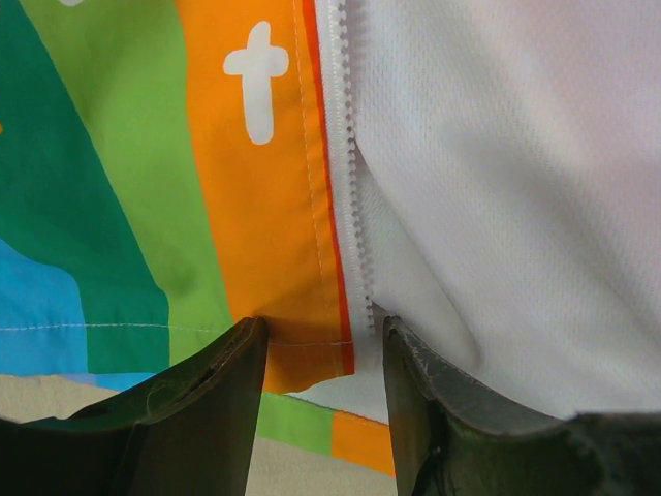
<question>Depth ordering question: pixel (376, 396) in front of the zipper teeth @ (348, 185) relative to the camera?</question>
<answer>no</answer>
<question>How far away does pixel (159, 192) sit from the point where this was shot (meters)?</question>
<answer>0.139 meters</answer>
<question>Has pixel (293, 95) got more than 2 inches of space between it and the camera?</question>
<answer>yes</answer>
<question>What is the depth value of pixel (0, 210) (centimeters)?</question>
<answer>13.2 centimeters</answer>
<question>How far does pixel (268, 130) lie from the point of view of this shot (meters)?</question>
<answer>0.126 meters</answer>
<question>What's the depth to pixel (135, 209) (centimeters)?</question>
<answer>14.3 centimeters</answer>
